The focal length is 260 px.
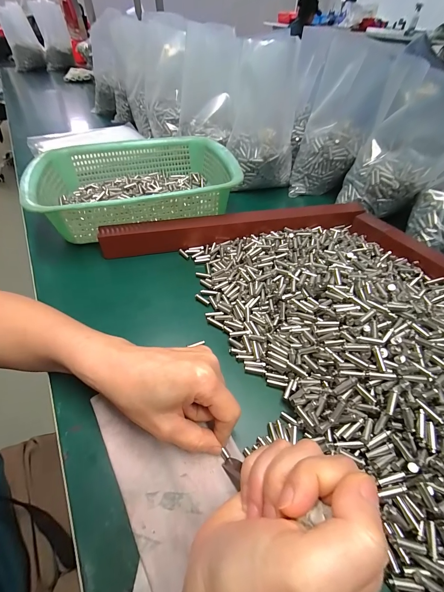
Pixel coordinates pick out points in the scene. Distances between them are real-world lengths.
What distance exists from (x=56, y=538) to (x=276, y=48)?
731 mm

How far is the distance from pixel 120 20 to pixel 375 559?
963mm

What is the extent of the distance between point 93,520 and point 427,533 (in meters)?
0.223

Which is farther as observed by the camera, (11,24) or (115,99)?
(11,24)

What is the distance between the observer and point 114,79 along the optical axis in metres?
0.722

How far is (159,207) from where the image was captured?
0.352 meters

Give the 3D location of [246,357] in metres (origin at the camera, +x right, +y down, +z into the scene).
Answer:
(0.025, 0.063, 0.260)

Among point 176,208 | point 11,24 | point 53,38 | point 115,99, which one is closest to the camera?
point 176,208

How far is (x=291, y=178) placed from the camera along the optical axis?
51.9cm

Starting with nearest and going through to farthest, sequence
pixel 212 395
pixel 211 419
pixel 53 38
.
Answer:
pixel 212 395 < pixel 211 419 < pixel 53 38

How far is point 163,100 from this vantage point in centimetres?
60.9

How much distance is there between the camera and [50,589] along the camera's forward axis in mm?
287

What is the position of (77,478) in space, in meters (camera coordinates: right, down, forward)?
(-0.108, 0.136, 0.191)

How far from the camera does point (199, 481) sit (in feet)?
0.621

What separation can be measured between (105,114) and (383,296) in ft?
3.186

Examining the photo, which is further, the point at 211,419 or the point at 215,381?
the point at 211,419

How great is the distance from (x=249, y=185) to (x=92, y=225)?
0.990 feet

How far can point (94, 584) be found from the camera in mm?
157

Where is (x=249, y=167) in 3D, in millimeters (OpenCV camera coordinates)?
(50, -237, 470)

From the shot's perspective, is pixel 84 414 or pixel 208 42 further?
pixel 208 42

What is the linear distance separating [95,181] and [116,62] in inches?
20.29

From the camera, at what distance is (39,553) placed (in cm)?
29.4

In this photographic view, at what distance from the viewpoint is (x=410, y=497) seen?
177 mm
